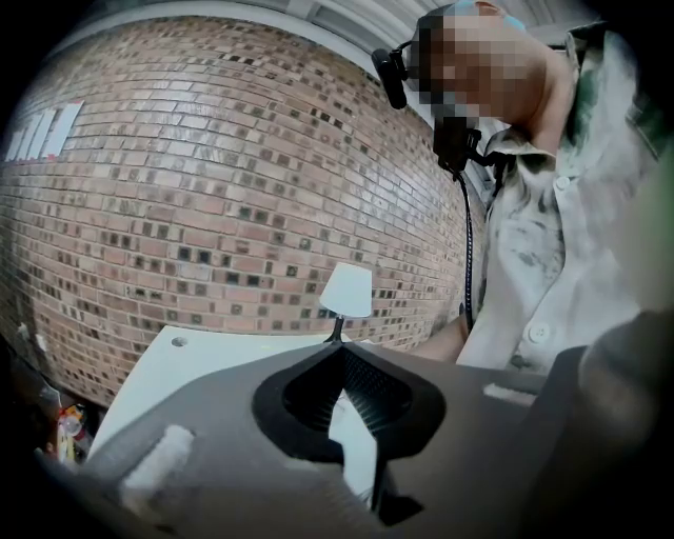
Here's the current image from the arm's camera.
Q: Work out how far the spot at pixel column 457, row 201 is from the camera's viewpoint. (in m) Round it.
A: About 1.21 m.
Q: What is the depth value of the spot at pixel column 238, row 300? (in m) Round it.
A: About 0.52 m.
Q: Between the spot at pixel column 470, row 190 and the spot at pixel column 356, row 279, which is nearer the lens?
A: The spot at pixel column 356, row 279.
